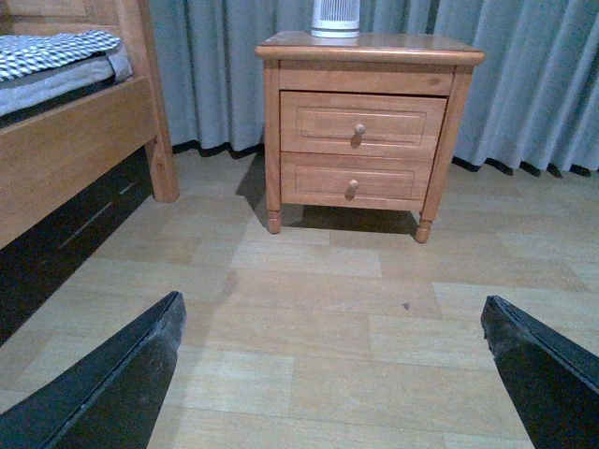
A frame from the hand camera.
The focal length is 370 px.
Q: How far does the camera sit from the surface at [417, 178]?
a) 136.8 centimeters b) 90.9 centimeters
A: b
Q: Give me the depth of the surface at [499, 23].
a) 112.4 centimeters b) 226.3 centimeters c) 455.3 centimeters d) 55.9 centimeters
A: a
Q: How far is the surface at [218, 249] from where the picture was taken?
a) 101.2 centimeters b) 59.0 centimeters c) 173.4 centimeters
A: a
